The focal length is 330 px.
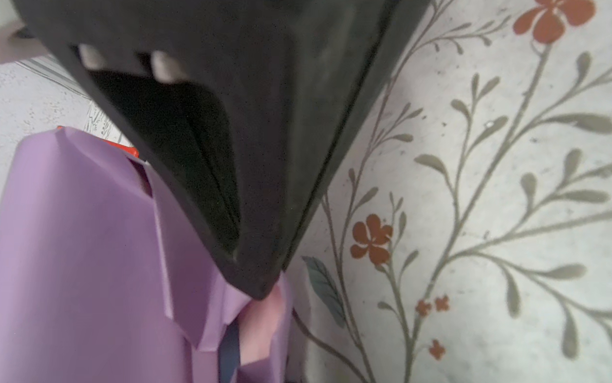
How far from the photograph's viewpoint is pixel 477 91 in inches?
3.65

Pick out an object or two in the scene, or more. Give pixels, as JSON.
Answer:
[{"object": "gift box", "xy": [229, 354]}]

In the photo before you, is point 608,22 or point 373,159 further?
point 373,159

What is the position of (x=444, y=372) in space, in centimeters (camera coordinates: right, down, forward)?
(3.1, 3.8, 7.4)

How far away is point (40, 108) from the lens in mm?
591

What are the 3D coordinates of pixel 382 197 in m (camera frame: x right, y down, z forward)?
(0.023, 0.002, 0.100)

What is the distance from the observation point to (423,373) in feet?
0.25

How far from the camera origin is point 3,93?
55.8 centimetres

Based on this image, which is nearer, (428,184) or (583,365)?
(583,365)

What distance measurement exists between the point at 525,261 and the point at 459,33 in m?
0.07

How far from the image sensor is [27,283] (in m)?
0.08

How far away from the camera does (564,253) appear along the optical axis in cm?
6.9

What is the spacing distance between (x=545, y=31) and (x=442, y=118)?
0.094ft

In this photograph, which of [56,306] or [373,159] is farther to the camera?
[373,159]

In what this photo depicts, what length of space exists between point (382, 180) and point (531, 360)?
2.15 inches

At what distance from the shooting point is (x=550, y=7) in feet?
0.29

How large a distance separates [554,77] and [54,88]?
2.598ft

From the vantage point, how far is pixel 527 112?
0.08 meters
